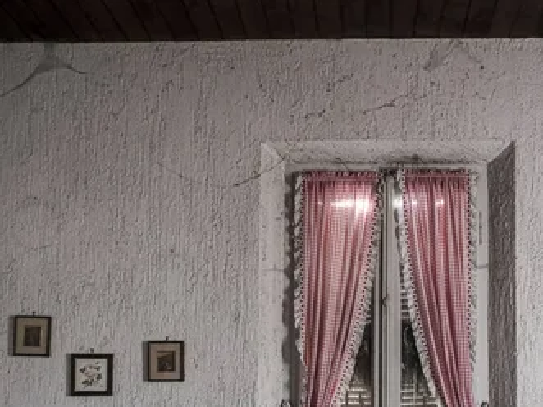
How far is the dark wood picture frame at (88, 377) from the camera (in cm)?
380.3
